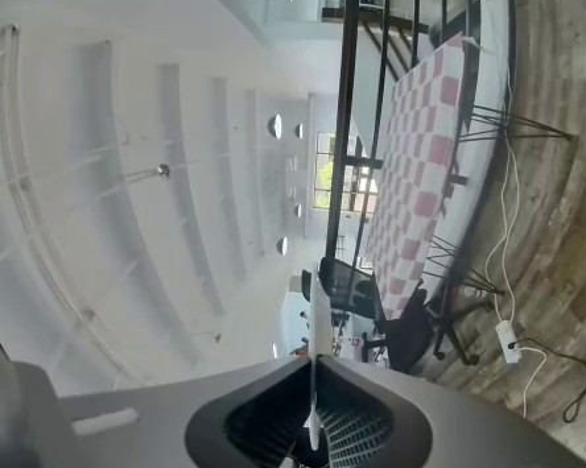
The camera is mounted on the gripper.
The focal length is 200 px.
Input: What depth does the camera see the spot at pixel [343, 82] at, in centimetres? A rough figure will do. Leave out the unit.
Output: 111
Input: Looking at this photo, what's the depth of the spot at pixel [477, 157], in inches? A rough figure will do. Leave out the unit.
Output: 43
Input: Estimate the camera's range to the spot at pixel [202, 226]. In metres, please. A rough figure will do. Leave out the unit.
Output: 4.57
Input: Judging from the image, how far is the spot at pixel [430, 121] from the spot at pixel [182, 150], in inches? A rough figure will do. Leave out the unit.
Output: 171
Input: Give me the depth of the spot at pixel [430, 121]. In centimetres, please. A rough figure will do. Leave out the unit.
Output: 56
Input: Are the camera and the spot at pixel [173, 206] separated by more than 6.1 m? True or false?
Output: False.
